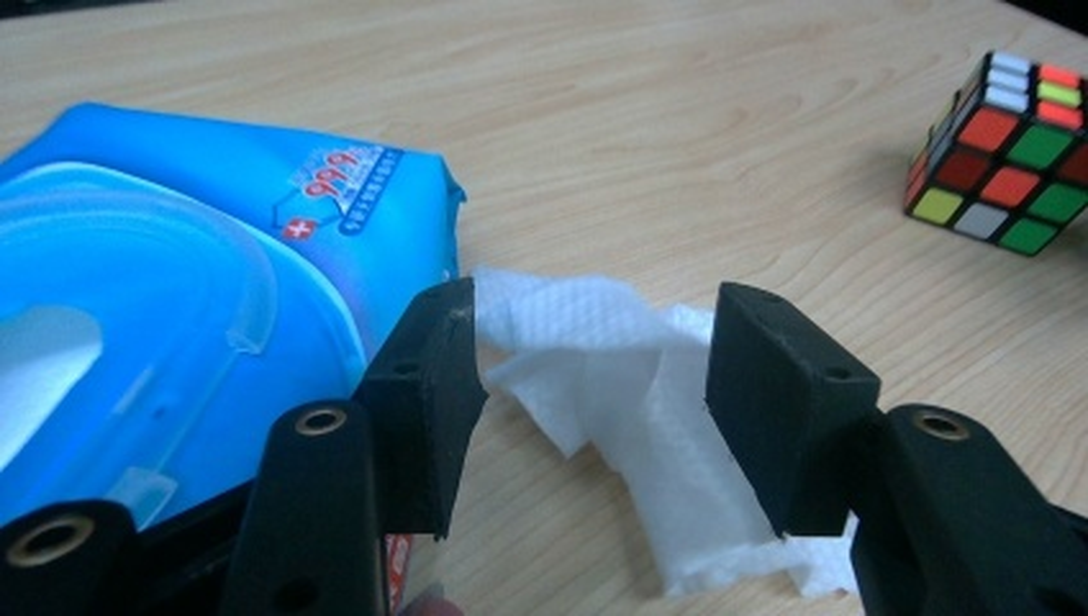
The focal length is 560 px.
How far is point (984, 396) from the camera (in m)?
0.195
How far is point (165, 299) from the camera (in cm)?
11.4
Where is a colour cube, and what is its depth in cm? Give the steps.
Position in the image: (999, 168)
Endpoints: (981, 240), (1037, 64)
Size in pixels = sqrt((1037 - 981)^2 + (240 - 64)^2) = 185 px
Actual size ≈ 7.5 cm
Depth = focal length * actual size / size in pixels = 560 * 7.5 / 185 = 22.7 cm
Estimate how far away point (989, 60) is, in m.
0.239
